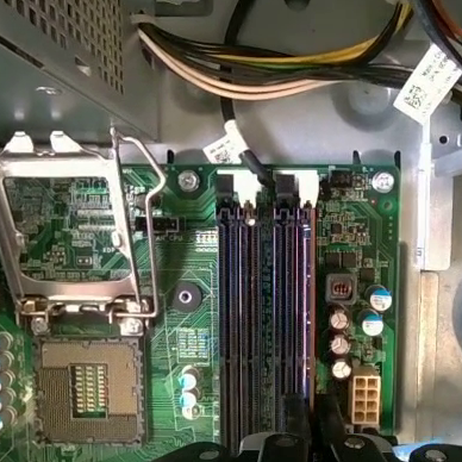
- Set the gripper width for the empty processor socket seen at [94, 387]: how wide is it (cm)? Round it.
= 4
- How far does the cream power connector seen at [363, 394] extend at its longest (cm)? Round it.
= 2
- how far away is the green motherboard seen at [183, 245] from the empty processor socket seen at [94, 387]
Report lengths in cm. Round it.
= 7
